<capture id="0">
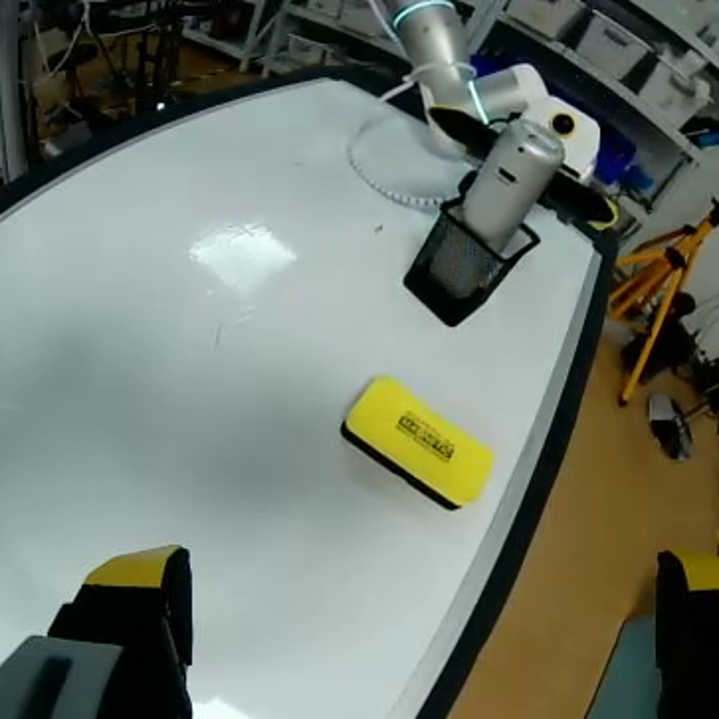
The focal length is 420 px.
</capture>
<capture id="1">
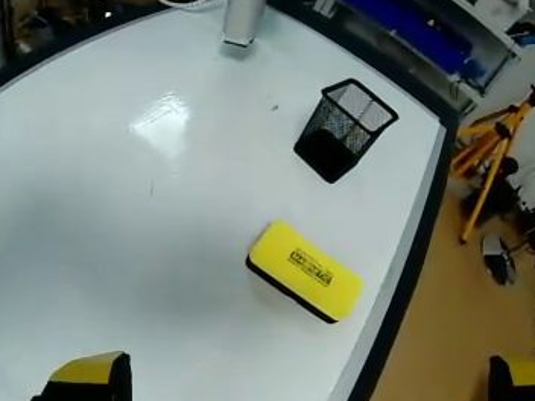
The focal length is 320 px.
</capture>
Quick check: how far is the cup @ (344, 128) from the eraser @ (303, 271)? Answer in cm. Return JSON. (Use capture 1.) {"result_cm": 16.4}
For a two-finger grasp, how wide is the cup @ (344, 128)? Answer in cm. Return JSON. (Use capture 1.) {"result_cm": 7.7}
